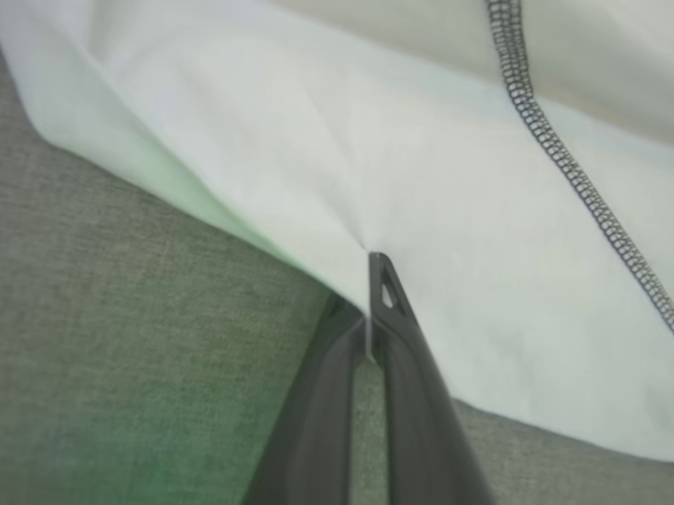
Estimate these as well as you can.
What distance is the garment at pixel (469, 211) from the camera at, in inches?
I'd say 4.6 inches.
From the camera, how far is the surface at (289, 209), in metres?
It's 0.097 metres away.
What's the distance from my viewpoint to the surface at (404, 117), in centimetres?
The depth is 11.2 centimetres.
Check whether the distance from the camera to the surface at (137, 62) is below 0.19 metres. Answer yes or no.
yes
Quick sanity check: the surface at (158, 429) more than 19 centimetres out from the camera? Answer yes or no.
no
